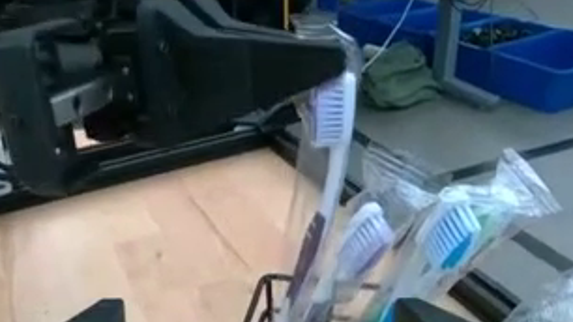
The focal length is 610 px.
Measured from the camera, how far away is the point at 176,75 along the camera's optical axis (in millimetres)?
244

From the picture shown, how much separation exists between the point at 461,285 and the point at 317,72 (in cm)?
25.5

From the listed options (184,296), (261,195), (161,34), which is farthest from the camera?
(261,195)

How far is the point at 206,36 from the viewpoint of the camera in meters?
0.238

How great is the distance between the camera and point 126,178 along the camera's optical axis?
622mm

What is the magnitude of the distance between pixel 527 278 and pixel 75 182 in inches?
72.15

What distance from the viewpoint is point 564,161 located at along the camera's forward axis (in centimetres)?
249.2

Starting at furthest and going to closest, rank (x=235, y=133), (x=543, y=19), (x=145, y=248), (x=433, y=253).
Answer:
(x=543, y=19) → (x=235, y=133) → (x=145, y=248) → (x=433, y=253)

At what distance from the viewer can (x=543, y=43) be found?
10.191ft

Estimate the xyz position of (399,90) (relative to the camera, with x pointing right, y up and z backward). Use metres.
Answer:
(0.524, 0.327, -3.023)

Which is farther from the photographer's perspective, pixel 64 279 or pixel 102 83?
pixel 64 279

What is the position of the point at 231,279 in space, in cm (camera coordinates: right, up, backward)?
(-4.4, -9.4, -47.1)

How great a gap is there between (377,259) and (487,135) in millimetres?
2632

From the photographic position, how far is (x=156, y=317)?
1.409ft

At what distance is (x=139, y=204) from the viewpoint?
0.578m

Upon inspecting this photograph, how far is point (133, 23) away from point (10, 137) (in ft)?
0.238

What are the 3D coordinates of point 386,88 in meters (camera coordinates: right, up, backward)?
(0.460, 0.335, -3.005)

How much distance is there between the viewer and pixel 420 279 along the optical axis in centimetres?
20.5

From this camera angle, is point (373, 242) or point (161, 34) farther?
point (161, 34)

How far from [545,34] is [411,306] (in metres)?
3.291

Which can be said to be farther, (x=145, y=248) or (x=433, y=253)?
(x=145, y=248)

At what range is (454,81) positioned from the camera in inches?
121.58

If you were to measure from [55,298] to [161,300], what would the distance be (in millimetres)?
87
